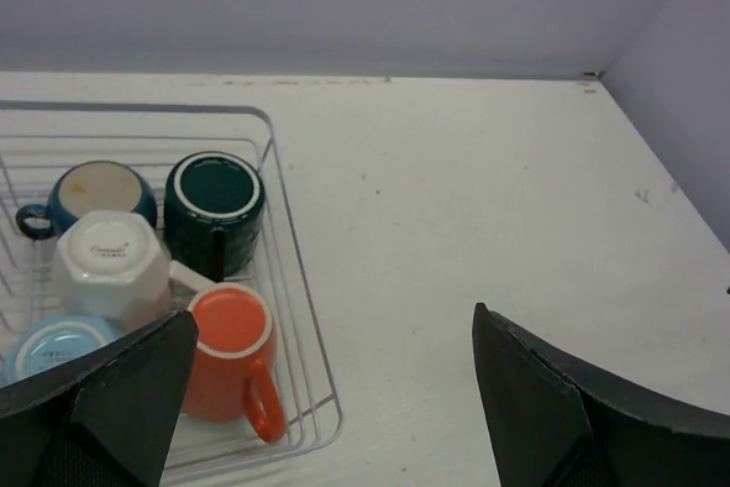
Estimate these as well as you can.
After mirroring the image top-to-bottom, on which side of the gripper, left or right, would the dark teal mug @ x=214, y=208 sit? Left
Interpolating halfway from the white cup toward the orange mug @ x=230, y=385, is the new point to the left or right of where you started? Right
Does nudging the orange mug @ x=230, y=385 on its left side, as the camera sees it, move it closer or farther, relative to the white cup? Farther
